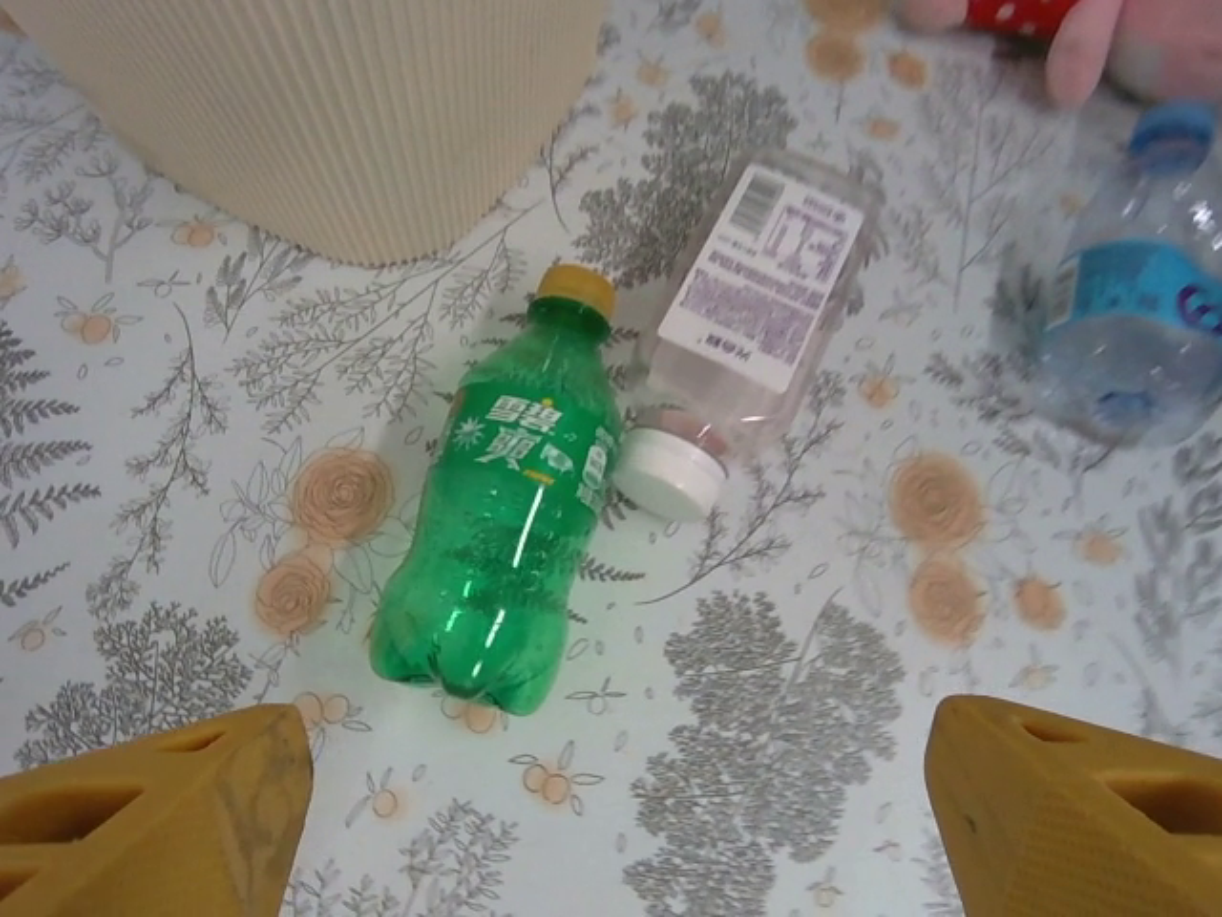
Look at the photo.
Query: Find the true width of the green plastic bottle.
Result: It measures about 2 inches.
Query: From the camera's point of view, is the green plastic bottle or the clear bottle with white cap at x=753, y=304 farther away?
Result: The clear bottle with white cap is further.
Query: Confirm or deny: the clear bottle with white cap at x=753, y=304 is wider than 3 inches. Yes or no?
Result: no
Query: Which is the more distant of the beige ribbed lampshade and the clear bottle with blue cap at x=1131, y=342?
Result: The clear bottle with blue cap is the farther one.
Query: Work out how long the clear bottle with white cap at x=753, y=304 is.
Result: My estimate is 6 inches.
